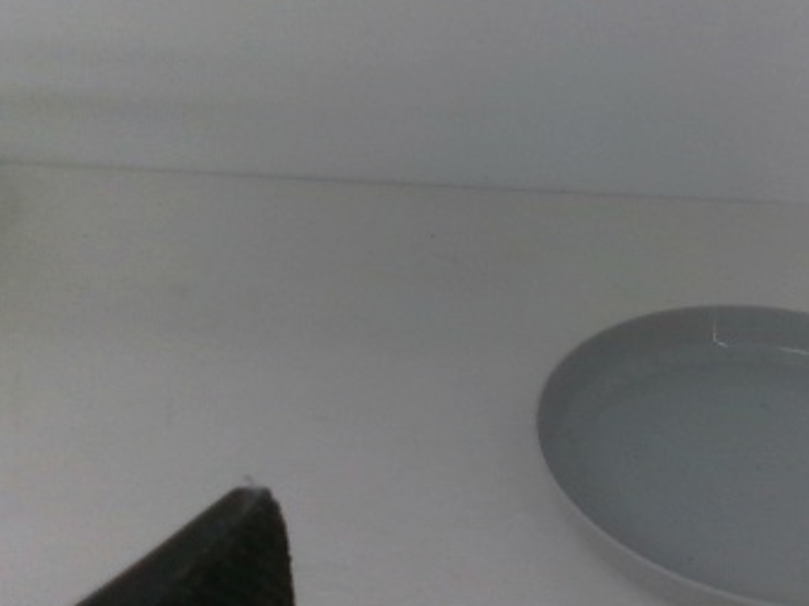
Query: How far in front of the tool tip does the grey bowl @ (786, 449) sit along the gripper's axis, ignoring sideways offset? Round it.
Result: 27 cm.
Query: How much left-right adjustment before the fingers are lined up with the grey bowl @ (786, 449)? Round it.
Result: 8 cm to the right.
